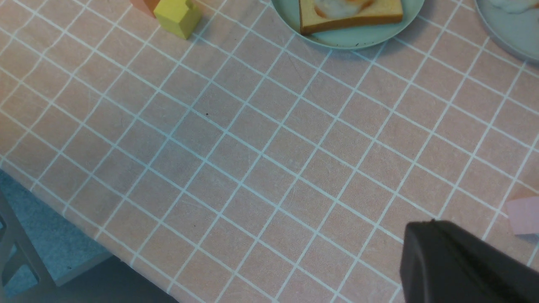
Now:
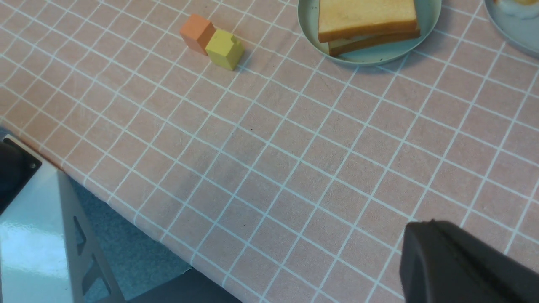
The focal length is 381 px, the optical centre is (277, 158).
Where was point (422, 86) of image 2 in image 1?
[399, 80]
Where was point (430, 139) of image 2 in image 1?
[403, 139]
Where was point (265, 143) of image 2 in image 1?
[222, 131]
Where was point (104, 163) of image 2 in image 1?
[25, 142]
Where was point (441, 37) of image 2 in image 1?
[424, 24]
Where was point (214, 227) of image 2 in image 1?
[158, 226]
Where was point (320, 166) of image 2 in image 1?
[283, 162]
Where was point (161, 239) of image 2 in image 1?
[96, 237]
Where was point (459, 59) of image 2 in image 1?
[440, 52]
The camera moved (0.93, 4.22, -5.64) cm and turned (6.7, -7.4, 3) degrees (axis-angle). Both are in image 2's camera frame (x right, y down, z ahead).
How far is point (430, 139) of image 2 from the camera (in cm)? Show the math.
Same point in image 1: (403, 139)
Lens distortion: small
With the camera's turn undone = (403, 139) rotated by (-6.7, 7.4, -3) degrees = (460, 176)
Disparity in y = 176 - 139 = 37 px
Pixels from centre = 176 - 158 = 18 px
Depth = (focal length * move down - pixels from centre * move ahead) / disparity = (381 * 4.22 - 18 * (-5.64)) / 37 = (1607.82 - (-101.52)) / 37 = 1709.34 / 37 = 46.2 cm
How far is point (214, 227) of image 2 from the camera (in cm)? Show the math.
Same point in image 1: (158, 226)
Lens distortion: small
With the camera's turn undone = (158, 226) rotated by (-6.7, 7.4, -3) degrees = (212, 275)
Disparity in y = 275 - 227 = 48 px
Pixels from centre = 275 - 158 = 117 px
Depth = (focal length * move down - pixels from centre * move ahead) / disparity = (381 * 4.22 - 117 * (-5.64)) / 48 = (1607.82 - (-659.88)) / 48 = 2267.7 / 48 = 47.2 cm
